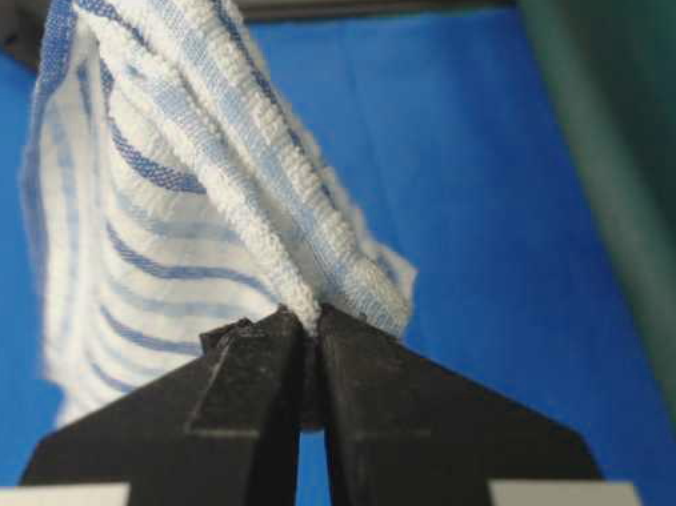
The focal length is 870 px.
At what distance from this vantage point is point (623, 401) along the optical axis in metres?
0.570

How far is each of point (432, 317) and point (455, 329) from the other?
0.055ft

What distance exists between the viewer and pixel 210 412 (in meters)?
0.094

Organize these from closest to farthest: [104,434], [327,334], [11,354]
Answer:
1. [104,434]
2. [327,334]
3. [11,354]

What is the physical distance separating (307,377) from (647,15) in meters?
0.472

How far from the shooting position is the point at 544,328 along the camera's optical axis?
23.00 inches

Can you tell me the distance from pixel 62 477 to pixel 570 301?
54.8 centimetres

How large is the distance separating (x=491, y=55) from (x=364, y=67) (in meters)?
0.099

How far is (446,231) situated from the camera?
0.603m

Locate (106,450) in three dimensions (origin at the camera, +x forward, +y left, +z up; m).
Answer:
(0.082, 0.022, -0.019)

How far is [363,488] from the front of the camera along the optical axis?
8.5 centimetres

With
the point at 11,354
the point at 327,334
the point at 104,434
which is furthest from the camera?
the point at 11,354

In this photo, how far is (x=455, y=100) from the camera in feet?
2.097

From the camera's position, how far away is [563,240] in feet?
2.011

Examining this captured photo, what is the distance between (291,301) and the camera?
0.140m

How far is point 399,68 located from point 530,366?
0.235m

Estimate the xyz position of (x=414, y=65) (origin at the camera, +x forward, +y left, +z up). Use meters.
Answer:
(0.642, -0.055, 0.137)

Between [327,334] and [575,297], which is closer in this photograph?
[327,334]

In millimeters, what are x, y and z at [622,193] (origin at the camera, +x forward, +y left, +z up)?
(591, -191, 40)

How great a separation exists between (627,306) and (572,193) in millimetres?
90

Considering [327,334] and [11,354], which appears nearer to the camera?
[327,334]

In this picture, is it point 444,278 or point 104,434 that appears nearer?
point 104,434

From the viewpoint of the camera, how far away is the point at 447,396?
0.327 ft
